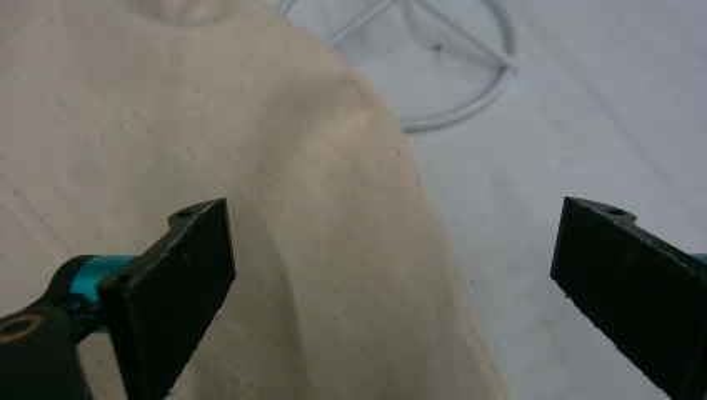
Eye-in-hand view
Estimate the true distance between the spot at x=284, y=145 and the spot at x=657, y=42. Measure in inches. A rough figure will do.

9

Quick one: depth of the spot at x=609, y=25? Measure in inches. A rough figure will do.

8

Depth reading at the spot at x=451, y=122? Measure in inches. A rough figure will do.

7

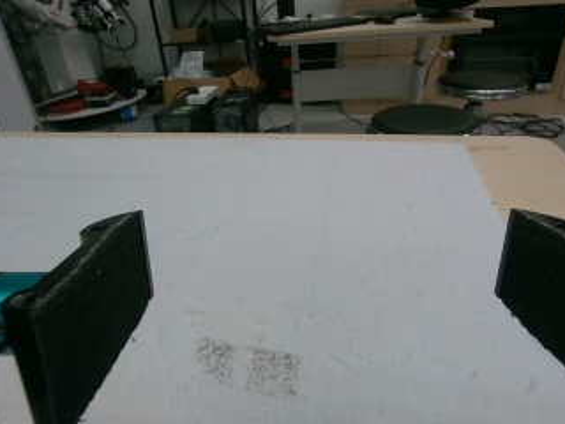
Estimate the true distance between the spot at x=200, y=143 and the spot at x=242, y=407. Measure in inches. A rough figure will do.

13

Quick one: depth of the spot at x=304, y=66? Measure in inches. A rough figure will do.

98

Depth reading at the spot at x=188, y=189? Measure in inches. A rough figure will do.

13

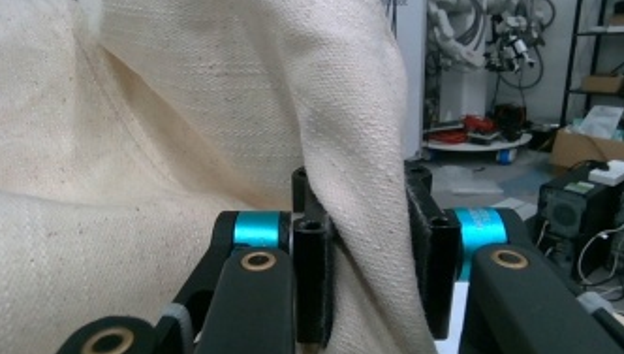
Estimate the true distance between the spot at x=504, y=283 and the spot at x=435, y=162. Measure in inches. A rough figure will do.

116

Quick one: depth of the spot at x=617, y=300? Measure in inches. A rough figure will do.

56

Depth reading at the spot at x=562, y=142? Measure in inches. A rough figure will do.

94

